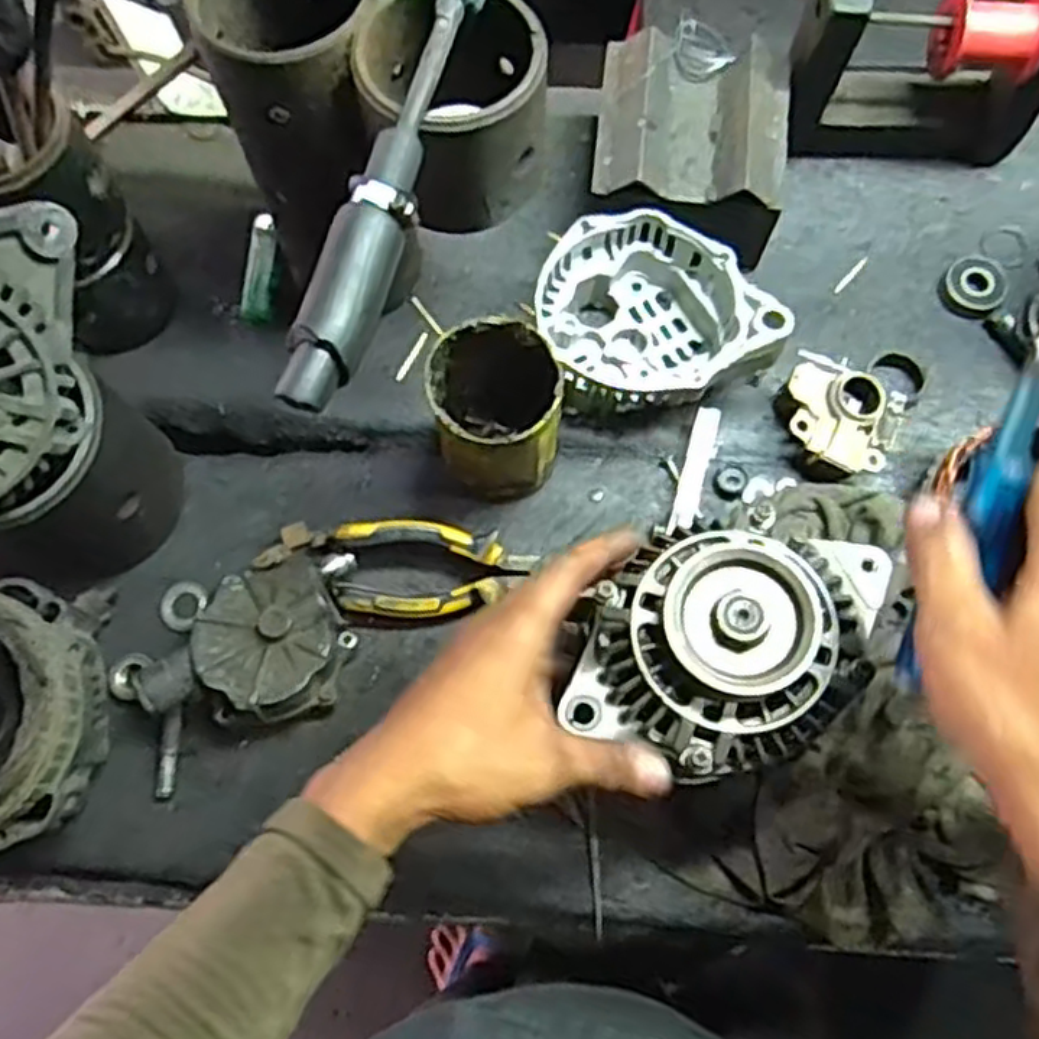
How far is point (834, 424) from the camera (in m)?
0.563
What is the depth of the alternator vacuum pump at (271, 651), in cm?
53.8
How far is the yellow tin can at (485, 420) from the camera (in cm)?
54.7
